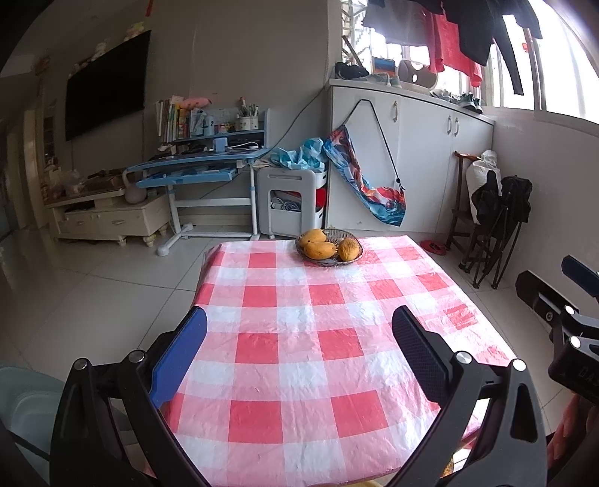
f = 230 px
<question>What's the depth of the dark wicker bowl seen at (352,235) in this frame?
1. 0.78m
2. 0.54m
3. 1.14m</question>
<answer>2</answer>
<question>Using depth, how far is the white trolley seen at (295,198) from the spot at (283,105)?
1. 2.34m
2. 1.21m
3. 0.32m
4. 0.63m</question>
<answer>4</answer>
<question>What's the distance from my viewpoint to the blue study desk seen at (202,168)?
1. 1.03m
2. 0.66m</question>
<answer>1</answer>
